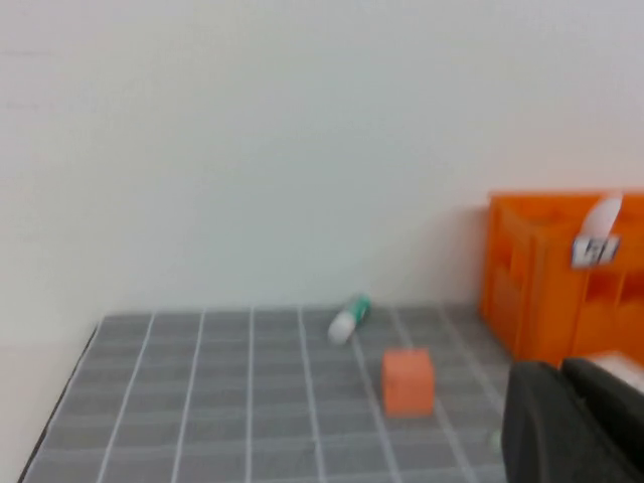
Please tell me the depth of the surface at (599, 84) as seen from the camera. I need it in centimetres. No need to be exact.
51
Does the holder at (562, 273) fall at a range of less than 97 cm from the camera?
Yep
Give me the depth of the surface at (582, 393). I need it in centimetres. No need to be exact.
10
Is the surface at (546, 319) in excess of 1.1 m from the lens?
Nope
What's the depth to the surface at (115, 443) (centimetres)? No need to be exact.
40
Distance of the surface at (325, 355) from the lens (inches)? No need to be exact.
19
